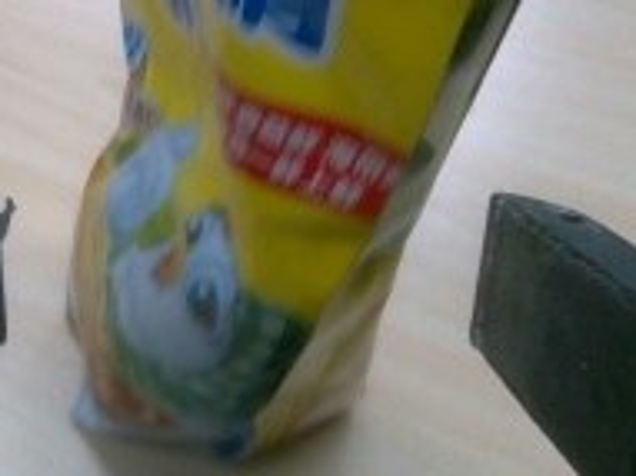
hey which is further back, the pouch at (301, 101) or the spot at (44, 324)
the spot at (44, 324)

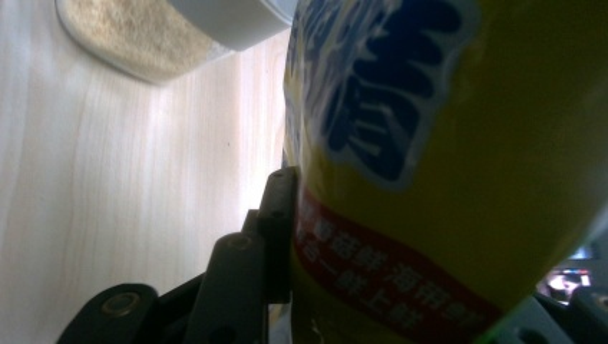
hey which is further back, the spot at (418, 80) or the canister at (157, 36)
the canister at (157, 36)

